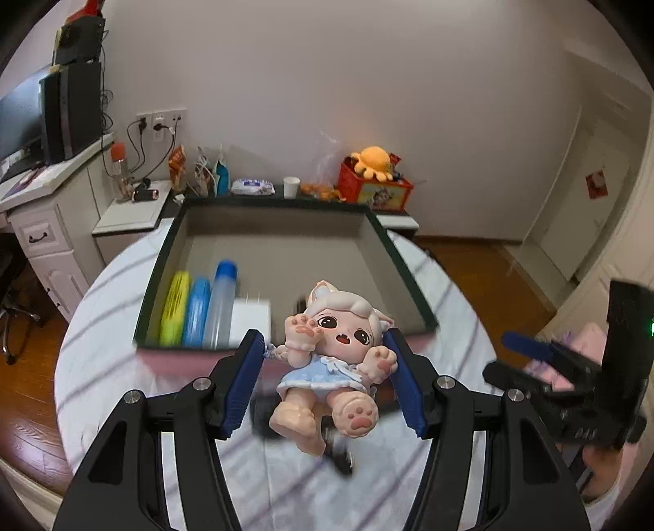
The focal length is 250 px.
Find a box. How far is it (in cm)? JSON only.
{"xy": [380, 196], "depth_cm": 115.3}
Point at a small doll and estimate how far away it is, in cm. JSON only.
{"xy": [334, 351], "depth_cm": 9.7}
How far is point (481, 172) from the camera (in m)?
1.513
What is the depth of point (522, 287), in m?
1.791
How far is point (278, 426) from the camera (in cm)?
7.6
